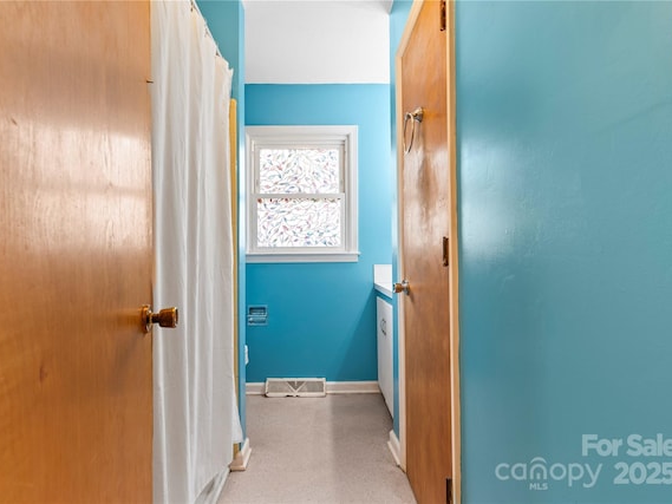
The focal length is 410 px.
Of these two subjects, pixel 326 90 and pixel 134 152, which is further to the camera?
pixel 326 90

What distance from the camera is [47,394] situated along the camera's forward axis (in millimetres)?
560

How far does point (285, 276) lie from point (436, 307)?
75.1 inches

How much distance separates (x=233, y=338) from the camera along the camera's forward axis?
184 cm

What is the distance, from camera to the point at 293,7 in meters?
2.30

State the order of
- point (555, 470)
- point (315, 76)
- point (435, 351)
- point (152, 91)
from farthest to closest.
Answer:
1. point (315, 76)
2. point (435, 351)
3. point (152, 91)
4. point (555, 470)

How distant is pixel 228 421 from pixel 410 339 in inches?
33.2

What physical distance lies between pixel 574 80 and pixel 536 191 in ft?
0.67

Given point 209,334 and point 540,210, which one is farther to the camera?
point 209,334

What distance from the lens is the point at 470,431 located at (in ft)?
3.75

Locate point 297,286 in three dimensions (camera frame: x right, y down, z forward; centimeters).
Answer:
(-30, 26, 317)

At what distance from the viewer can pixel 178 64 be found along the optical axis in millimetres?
1199

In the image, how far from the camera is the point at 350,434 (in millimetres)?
2378

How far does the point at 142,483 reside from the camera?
2.90ft

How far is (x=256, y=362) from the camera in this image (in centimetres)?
312

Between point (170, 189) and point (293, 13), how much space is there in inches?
67.1

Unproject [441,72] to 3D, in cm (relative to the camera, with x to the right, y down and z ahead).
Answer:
(33, -57, 133)

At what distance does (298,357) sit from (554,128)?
2694mm

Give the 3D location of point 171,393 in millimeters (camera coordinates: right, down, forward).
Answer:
(-465, 401, 1159)

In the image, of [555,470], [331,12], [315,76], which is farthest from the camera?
[315,76]

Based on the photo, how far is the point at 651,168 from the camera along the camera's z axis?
0.57 metres

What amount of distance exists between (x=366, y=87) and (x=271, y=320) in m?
1.94

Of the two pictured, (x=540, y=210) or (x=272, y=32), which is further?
(x=272, y=32)
